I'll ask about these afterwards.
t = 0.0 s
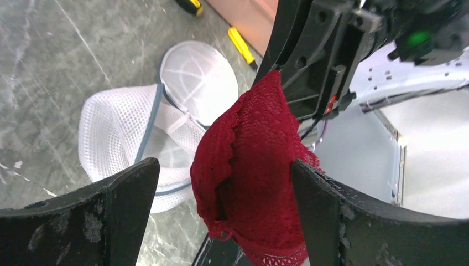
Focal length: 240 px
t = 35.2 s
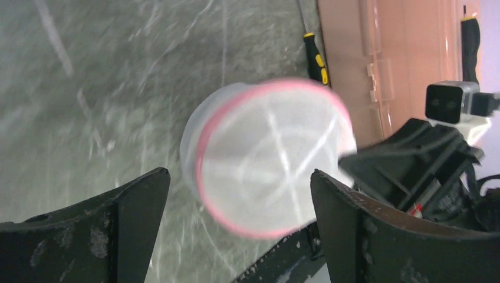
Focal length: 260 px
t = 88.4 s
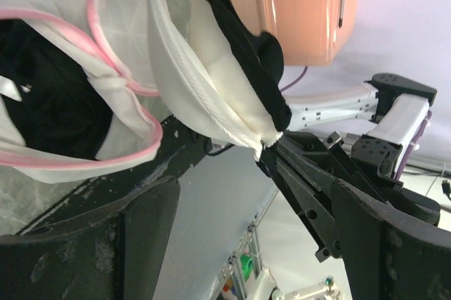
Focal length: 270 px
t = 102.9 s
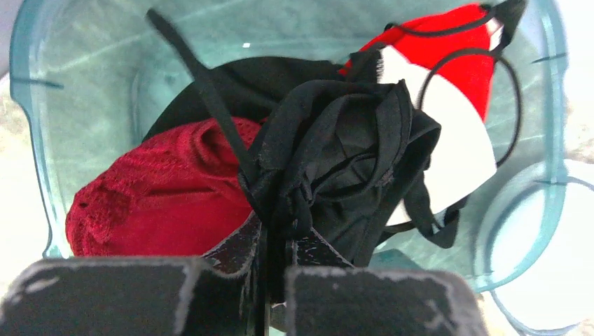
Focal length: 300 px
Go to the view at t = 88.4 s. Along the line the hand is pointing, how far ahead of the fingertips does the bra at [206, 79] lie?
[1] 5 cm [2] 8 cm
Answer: 1
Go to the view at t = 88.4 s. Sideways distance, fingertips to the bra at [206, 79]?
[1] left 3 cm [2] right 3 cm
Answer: 1
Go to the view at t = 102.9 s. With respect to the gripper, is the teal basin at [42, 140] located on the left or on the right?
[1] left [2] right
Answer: 1
